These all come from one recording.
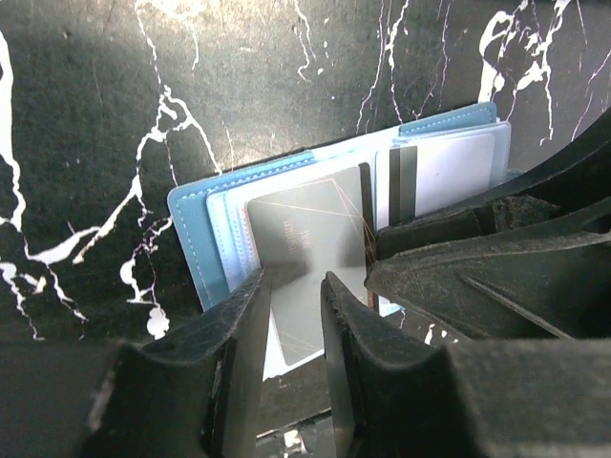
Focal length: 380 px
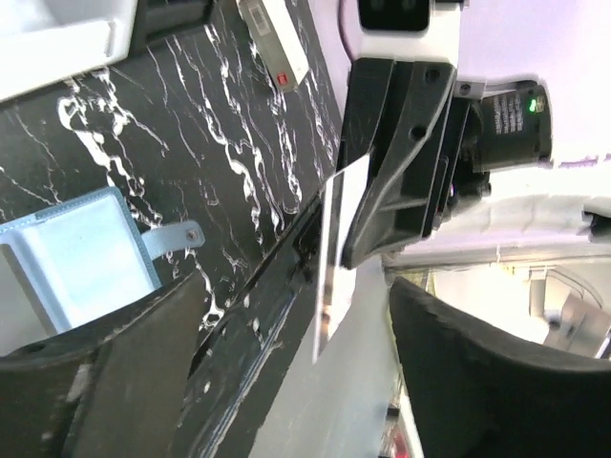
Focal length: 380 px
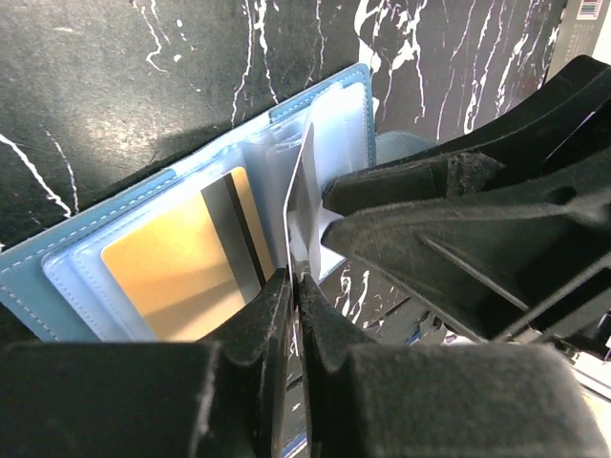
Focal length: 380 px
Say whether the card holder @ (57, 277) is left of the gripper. yes
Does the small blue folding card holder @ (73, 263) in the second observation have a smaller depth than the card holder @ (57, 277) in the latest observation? no
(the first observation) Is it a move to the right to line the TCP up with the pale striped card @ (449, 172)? yes
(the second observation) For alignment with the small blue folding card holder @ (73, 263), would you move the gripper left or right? left
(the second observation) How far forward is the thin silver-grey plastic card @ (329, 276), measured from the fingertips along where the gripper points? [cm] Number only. 0.7
